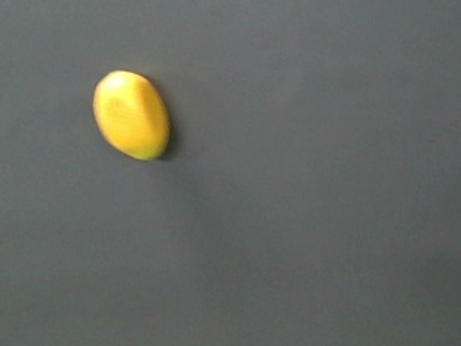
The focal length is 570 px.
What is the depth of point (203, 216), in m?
0.559
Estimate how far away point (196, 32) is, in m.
0.511
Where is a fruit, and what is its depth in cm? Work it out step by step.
Position in the image: (133, 113)
Edge pixels: (109, 73), (152, 158)
Size in pixels = sqrt((152 - 109)**2 + (158 - 73)**2) = 95 px
True size ~ 8.6 cm
Depth = focal length * true size / size in pixels = 570 * 8.6 / 95 = 51.6 cm
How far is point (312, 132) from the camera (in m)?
0.515
